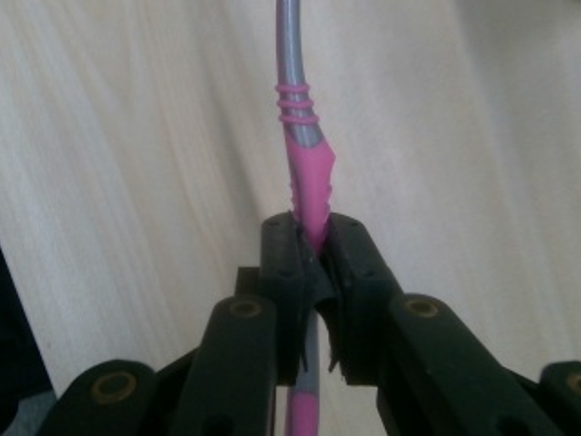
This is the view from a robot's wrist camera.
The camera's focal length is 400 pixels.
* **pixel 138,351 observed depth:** 15.1 centimeters
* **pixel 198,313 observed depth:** 15.2 centimeters
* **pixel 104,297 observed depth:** 14.8 centimeters
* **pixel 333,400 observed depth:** 16.0 centimeters
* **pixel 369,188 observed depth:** 15.3 centimeters
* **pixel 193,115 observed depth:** 14.5 centimeters
